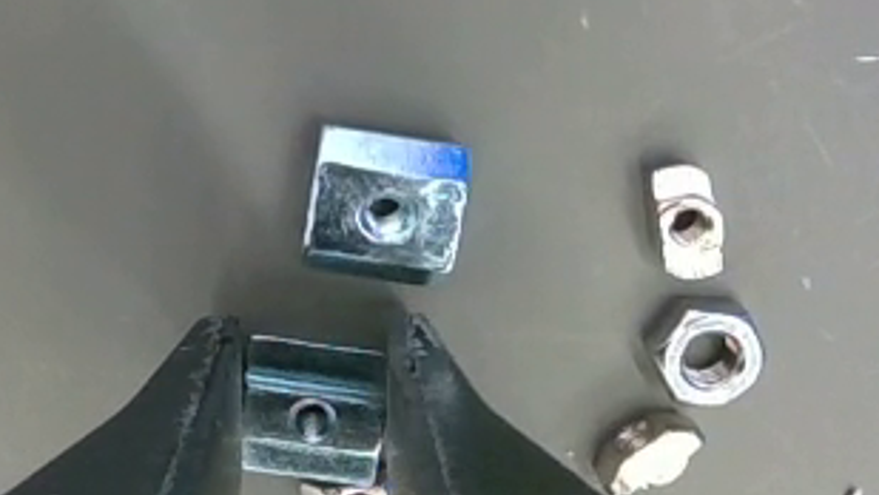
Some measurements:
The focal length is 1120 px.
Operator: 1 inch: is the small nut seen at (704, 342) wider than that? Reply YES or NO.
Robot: NO
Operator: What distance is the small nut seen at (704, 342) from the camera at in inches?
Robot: ~5.9 inches
